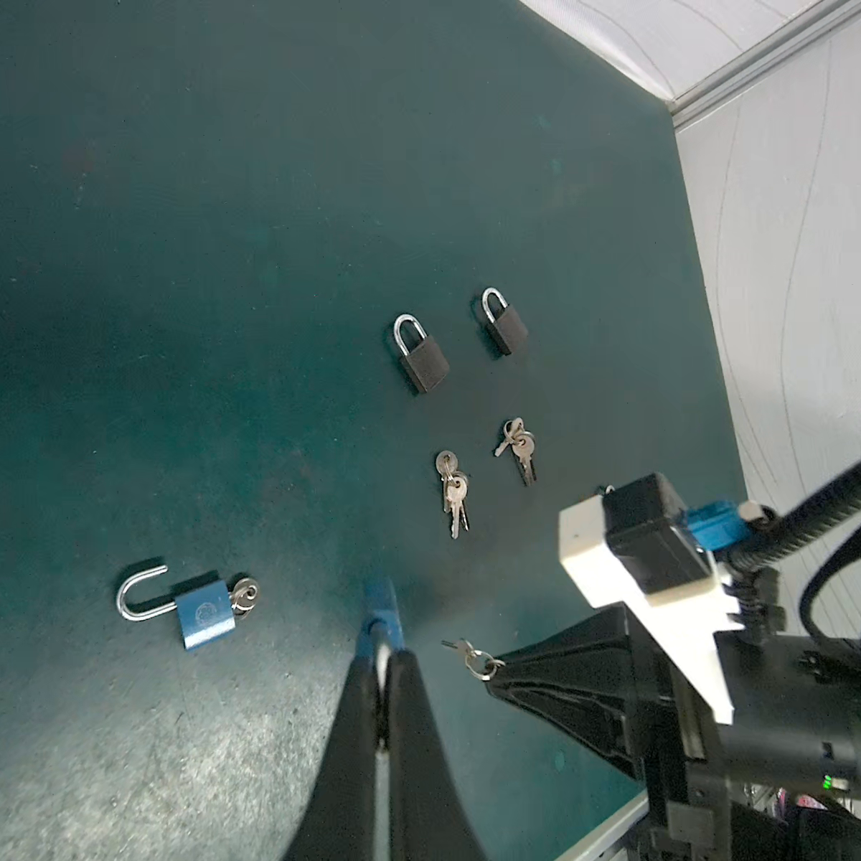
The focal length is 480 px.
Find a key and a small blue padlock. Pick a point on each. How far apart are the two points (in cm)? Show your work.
Key: at (524, 446), depth ≈ 38.8 cm
Small blue padlock: at (208, 608), depth ≈ 23.3 cm
Gap in the image plane ≈ 21.0 cm
Depth gap = 38.8 - 23.3 = 15.5 cm
Straight-line distance = √(gap in the image plane² + depth gap²) = √(21.0² + 15.5²) = 26.1 cm
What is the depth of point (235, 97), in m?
0.301
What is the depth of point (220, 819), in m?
0.231
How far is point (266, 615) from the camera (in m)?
0.259
